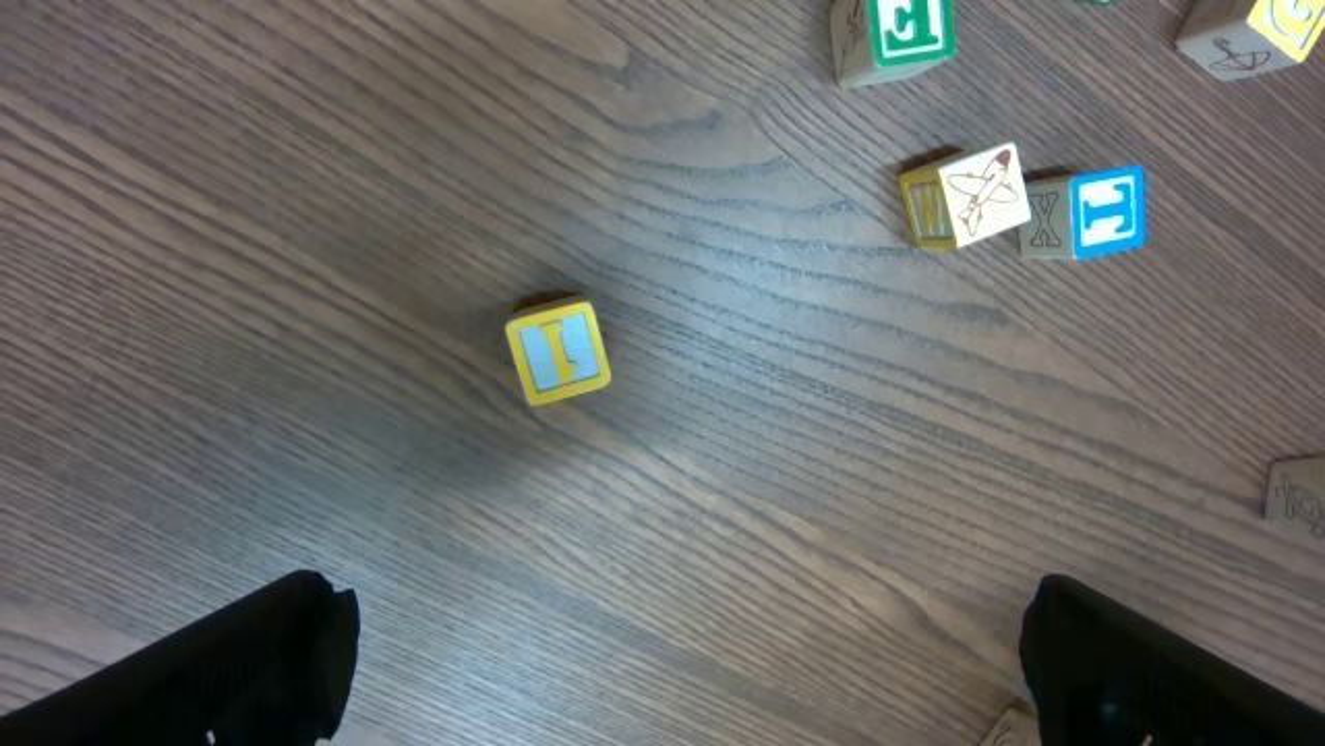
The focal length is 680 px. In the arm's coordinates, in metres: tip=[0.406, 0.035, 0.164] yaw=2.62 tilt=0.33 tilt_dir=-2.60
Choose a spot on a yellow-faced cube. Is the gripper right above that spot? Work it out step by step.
Yellow-faced cube: at (553, 338)
Going straight down, the gripper lands at: (592, 389)
Error right in the image ≈ -0.015 m
Error up in the image ≈ 0.024 m
Image right, in the arm's axes = (cos(yaw), sin(yaw)) = (cos(2.62), sin(2.62)) = (-0.867, 0.498)
Image up, in the arm's axes = (-sin(yaw), cos(yaw)) = (-0.498, -0.867)
Move = error right * image right + error up * image up = -0.015 * (-0.867, 0.498) + 0.024 * (-0.498, -0.867) = (0.001, -0.028) m
Target = tip + move = (0.406, 0.035) + (0.001, -0.028) = (0.407, 0.007) m
Length of the move = sqrt(0.001^2 + (-0.028)^2) = 0.028 m
Lined up (within 0.02 m)? 0.028 >= 0.02, so no
